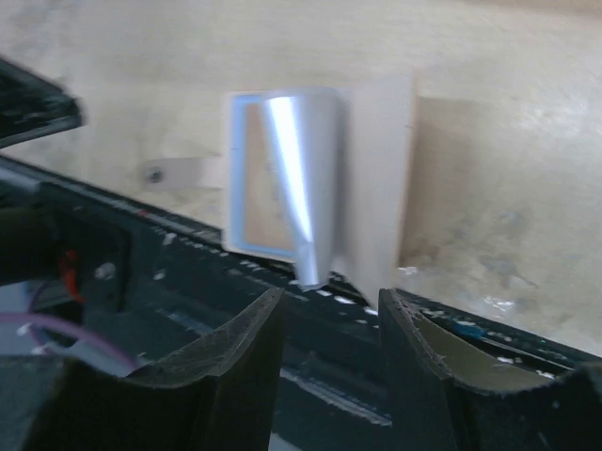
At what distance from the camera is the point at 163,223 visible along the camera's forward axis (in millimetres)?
316

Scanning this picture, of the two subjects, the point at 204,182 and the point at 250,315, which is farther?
the point at 204,182

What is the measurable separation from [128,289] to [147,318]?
29 millimetres

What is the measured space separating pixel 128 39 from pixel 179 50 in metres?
0.05

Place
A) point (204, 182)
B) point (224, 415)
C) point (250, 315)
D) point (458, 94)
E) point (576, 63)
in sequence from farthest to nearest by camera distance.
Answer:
point (204, 182) > point (458, 94) > point (576, 63) > point (250, 315) > point (224, 415)

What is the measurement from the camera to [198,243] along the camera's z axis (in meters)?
0.30

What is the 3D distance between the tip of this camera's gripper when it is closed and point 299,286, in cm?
11.0

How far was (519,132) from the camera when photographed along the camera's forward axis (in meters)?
0.18

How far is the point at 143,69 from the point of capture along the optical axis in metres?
0.31

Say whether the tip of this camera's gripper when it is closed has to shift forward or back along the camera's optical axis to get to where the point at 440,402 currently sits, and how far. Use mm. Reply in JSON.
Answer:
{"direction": "back", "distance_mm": 90}

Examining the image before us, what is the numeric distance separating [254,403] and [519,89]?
17.8 cm

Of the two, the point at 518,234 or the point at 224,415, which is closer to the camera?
the point at 224,415

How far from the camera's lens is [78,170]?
36.2 cm

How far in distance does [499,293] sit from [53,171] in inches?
14.92

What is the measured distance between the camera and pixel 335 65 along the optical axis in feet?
0.75

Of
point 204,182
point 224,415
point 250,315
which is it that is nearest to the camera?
point 224,415

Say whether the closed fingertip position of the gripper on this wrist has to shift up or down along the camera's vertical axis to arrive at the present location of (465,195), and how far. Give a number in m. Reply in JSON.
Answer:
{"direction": "up", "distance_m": 0.043}

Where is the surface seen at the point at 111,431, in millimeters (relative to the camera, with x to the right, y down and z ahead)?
(-18, 20, 40)

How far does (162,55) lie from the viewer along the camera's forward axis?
11.61 inches

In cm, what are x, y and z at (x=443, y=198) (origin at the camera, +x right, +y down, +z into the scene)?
(7.4, -1.4, 20.6)

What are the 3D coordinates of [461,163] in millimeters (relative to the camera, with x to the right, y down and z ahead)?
(81, -31, 199)

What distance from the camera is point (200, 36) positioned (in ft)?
0.90

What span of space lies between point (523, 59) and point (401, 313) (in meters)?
0.14

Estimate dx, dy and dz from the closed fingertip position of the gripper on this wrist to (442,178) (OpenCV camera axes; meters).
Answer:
(0.062, -0.053, 0.058)

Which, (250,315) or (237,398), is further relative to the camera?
(250,315)

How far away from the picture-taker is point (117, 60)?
319 millimetres

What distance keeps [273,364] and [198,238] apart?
0.653ft
